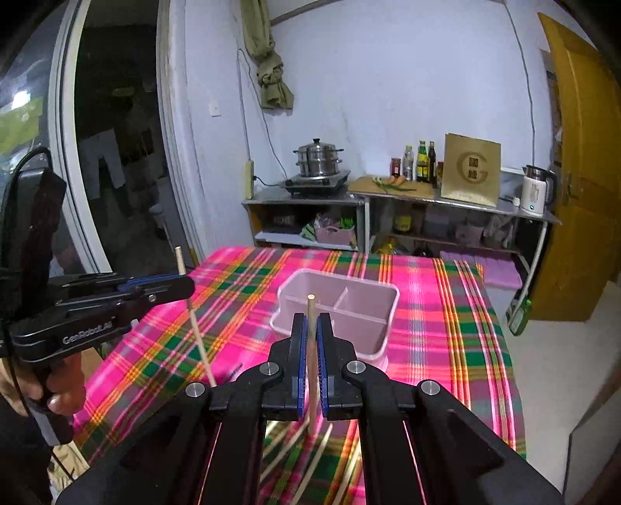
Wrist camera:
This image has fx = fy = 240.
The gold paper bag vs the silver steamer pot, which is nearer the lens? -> the gold paper bag
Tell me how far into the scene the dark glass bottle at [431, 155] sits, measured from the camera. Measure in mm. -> 1212 millimeters
